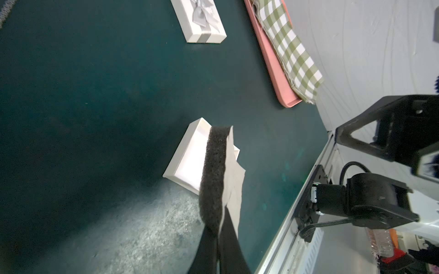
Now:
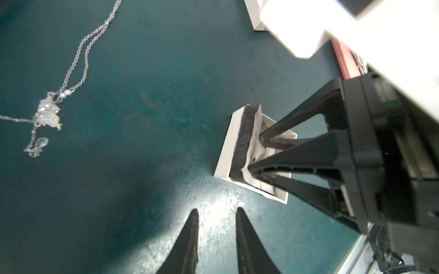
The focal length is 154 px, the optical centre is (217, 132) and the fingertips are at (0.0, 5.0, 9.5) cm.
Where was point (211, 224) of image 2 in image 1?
[147, 239]
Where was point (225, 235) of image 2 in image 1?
[162, 247]
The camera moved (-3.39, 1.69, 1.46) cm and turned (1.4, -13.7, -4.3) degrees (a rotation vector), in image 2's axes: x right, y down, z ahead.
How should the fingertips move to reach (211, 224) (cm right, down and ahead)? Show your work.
Same point in image 1: (147, 239)
Lens distortion: small
With the camera's turn undone = (147, 239) rotated by (-1.4, 13.7, 4.3) degrees = (180, 232)
Disparity in x = 180 − 211 = -31 px
Pixels from centre = 180 − 217 = -37 px
Depth = (focal length × move right − pixels from centre × move ahead) ÷ disparity = (154 × (-3.39) − (-37) × 1.46) ÷ (-31) = (-522.06 − (-54.02)) ÷ (-31) = -468.04 ÷ (-31) = 15.1 cm
Right of the camera ≈ -0.6 cm
Down from the camera ≈ 8.5 cm
Offset = (right, down, depth) − fingertips = (-0.6, 8.5, 15.1) − (0.0, 5.0, 9.5) = (-0.6, 3.5, 5.6) cm
Is that point where the fingertips would close? no
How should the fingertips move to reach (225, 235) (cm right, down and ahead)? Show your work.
Same point in image 1: (162, 247)
Lens distortion: small
With the camera's turn undone = (162, 247) rotated by (-1.4, 13.7, 4.3) degrees = (192, 243)
Disparity in x = 192 − 225 = -33 px
Pixels from centre = 192 − 217 = -25 px
Depth = (focal length × move right − pixels from centre × move ahead) ÷ disparity = (154 × (-3.39) − (-25) × 1.46) ÷ (-33) = (-522.06 − (-36.5)) ÷ (-33) = -485.56 ÷ (-33) = 14.7 cm
Right of the camera ≈ 0.7 cm
Down from the camera ≈ 9.3 cm
Offset = (right, down, depth) − fingertips = (0.7, 9.3, 14.7) − (0.0, 5.0, 9.5) = (0.7, 4.3, 5.2) cm
Is that point where the fingertips would close? no
